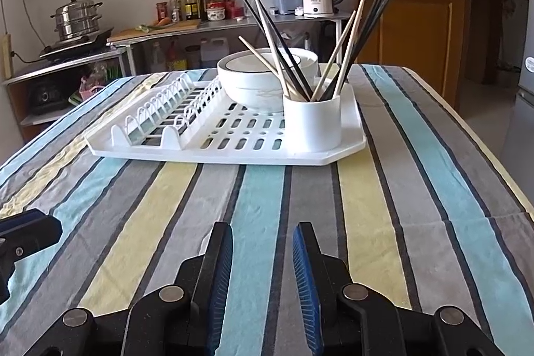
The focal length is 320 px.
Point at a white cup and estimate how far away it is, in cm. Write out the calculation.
Location: (312, 123)
Endpoints: (285, 125), (341, 123)
Span in pixels = √((341 - 285)² + (125 - 123)²) = 56 px
Real span ≈ 6.4 cm
Distance = focal length × real span / span in pixels = 320 × 6.4 / 56 = 36.6 cm
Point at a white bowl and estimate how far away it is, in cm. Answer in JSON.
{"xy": [249, 83], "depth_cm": 42.9}
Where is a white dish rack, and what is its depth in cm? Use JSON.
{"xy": [234, 130], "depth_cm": 44.1}
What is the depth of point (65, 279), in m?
0.23
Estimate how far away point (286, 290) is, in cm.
21.8
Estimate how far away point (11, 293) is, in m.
0.20
